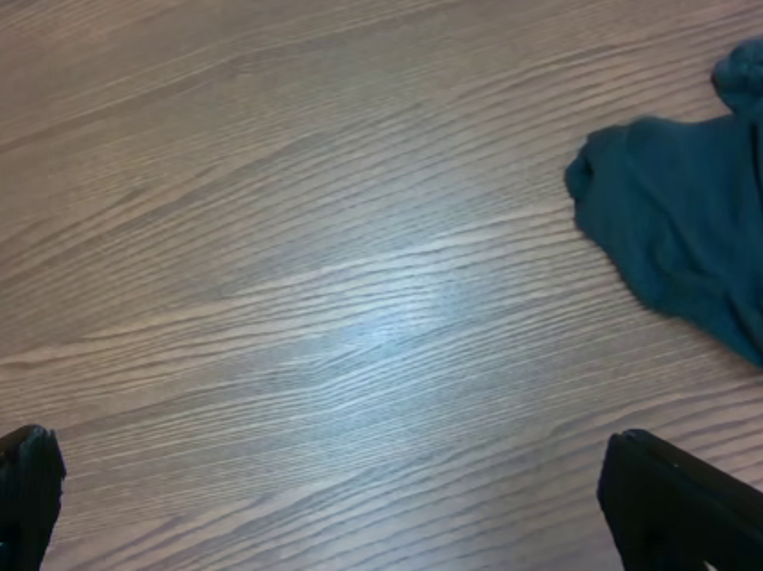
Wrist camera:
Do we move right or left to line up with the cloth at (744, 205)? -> right
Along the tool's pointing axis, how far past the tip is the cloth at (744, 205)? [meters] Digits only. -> 0.324
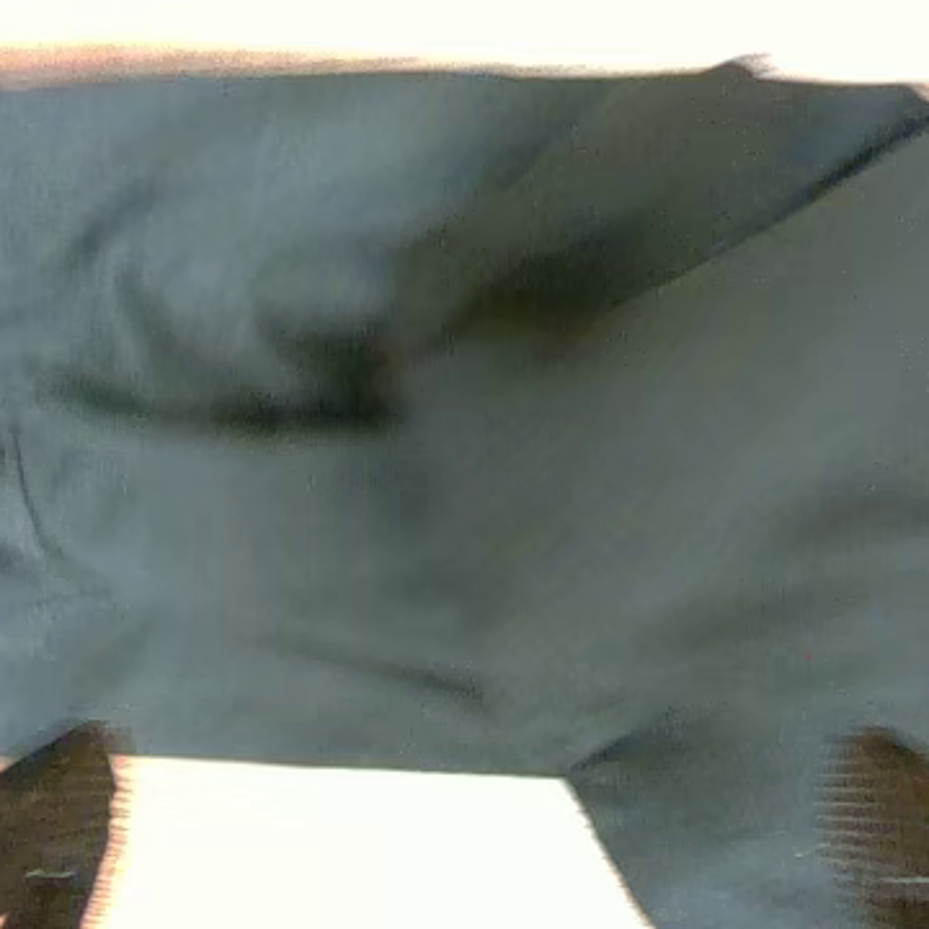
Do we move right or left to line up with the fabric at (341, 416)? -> left
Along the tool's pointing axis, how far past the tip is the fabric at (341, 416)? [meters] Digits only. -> 0.147
